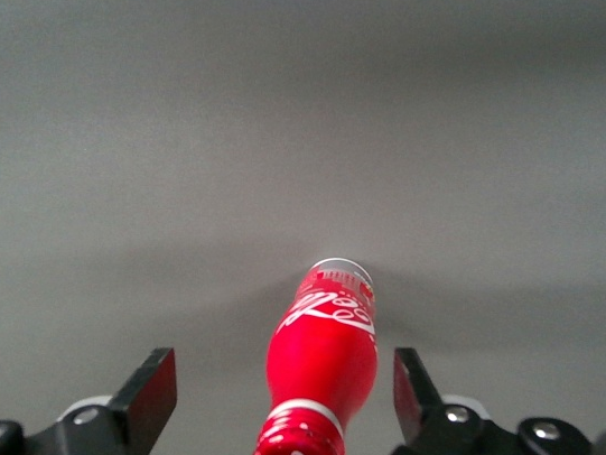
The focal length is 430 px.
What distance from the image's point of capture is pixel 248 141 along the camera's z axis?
0.30 m

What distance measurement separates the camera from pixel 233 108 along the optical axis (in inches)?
11.75

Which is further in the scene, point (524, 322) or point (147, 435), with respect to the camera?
point (524, 322)

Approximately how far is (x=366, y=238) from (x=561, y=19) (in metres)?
0.19

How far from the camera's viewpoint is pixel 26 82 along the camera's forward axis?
1.007ft

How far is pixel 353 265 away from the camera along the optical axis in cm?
30.7

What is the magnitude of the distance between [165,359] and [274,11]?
23.7 centimetres

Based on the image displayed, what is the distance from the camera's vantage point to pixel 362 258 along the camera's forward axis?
30.7cm

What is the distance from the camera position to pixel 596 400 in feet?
1.00

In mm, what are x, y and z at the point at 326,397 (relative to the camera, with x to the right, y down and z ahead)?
(8, 61, 157)

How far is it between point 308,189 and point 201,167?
3.09 inches

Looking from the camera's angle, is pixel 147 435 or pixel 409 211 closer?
pixel 147 435

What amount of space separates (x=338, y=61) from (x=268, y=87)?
0.05 meters

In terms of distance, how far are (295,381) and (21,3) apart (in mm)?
319

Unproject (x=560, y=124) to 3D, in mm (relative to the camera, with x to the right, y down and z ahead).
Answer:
(171, -68, 281)

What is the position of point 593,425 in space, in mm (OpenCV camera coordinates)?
(206, 140, 307)

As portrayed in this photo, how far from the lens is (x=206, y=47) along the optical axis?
29.3 cm

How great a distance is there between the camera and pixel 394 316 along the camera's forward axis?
31.0cm

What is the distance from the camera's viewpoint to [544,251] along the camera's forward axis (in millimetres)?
294

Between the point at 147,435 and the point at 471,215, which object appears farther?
the point at 471,215

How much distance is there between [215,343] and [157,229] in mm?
95
